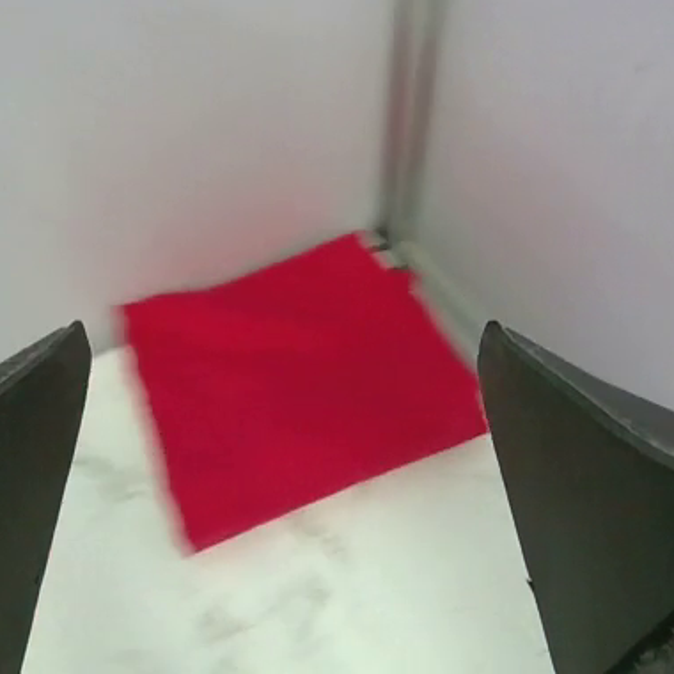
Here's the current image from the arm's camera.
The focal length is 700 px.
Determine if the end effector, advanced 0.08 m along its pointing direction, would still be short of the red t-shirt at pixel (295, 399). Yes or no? Yes
